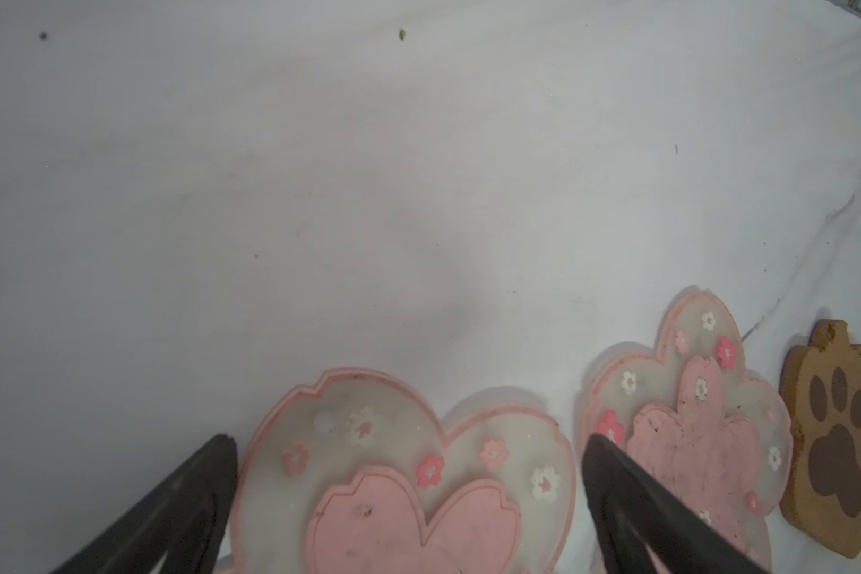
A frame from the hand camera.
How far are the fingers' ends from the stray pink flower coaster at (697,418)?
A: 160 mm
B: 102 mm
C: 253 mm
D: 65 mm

A

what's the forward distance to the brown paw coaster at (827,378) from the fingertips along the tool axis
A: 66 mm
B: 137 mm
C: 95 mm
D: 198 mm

C

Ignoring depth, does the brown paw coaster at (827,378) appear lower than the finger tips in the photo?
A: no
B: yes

A

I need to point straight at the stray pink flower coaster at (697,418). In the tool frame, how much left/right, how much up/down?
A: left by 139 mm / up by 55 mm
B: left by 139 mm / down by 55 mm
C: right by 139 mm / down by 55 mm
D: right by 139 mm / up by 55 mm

C

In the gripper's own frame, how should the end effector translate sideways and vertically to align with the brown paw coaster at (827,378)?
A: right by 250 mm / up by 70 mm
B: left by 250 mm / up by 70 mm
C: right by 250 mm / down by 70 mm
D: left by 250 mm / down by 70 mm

C

